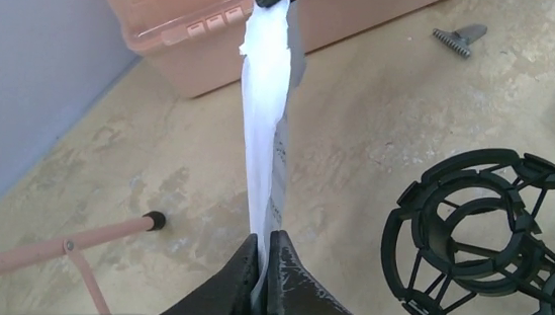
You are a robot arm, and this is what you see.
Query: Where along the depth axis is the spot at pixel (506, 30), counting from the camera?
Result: 465 millimeters
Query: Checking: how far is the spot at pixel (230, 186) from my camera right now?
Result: 456 millimeters
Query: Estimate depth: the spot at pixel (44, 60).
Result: 535 millimeters
